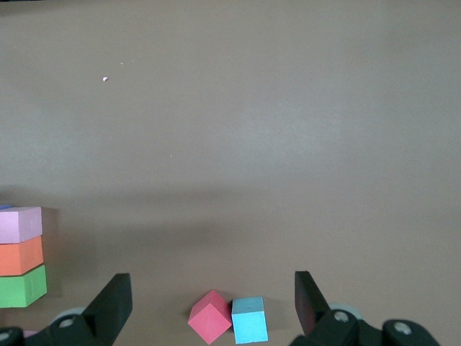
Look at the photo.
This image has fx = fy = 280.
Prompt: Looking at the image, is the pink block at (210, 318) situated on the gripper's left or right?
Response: left

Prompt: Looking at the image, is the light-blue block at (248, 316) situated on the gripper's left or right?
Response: right

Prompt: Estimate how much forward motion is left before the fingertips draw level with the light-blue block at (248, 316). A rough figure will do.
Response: about 329 mm

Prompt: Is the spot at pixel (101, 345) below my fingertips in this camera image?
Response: yes

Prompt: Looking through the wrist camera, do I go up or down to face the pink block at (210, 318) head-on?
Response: down

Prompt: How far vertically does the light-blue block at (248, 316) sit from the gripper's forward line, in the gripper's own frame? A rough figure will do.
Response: down by 247 mm

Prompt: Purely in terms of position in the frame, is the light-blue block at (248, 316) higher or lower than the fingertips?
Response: lower

